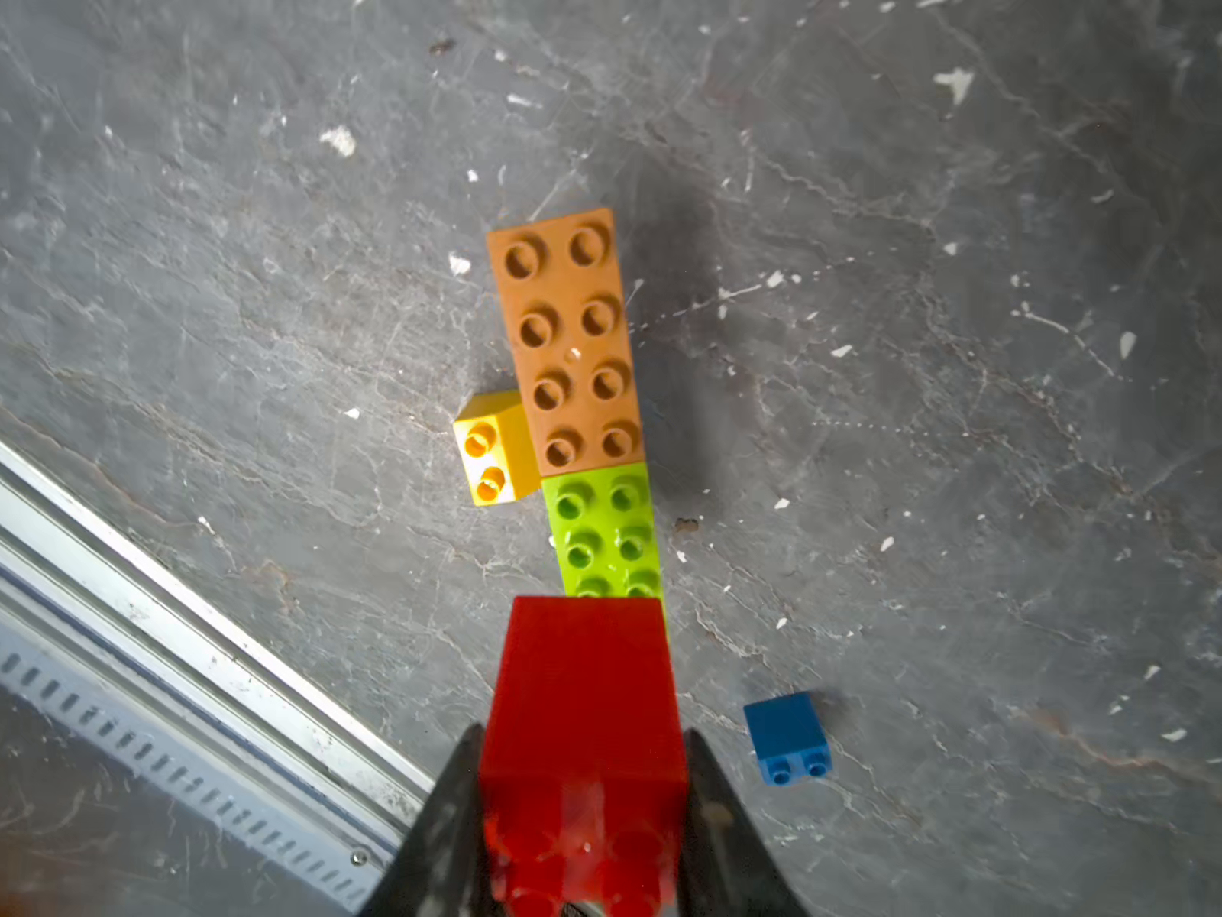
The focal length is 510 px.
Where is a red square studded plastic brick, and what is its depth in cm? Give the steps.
Pixel: (586, 715)
Endpoints: (480, 756), (686, 756)
Size in pixels = 686 - 480 = 206 px
Real size ≈ 3.2 cm
Depth = focal length × real size / size in pixels = 510 × 3.2 / 206 = 7.9 cm
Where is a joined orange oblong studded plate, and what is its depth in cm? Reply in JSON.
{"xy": [567, 343], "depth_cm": 13.6}
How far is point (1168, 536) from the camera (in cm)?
21.6
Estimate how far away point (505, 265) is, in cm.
12.6
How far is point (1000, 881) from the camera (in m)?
0.308
